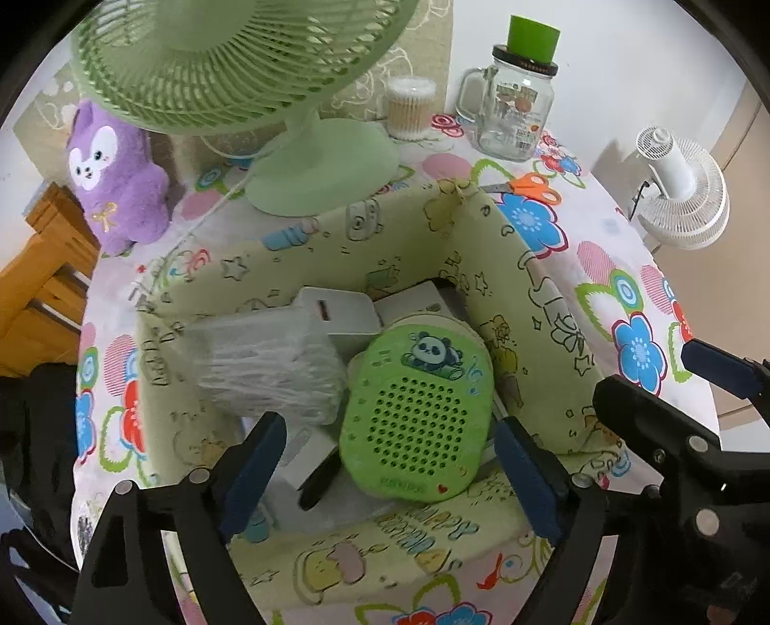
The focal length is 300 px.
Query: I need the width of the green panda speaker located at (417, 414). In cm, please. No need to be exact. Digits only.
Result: 7
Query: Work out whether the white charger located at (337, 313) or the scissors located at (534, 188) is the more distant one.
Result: scissors
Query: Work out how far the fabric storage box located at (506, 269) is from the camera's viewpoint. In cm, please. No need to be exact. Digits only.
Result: 13
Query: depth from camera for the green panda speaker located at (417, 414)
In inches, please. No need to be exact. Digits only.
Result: 6
